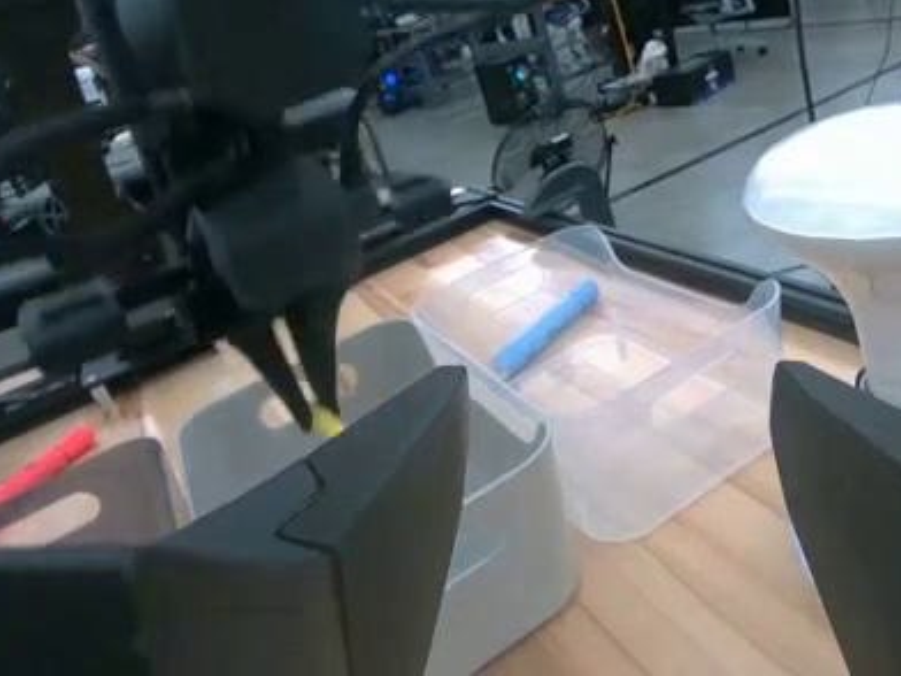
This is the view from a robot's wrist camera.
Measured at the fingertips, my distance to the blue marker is 41.5 centimeters.
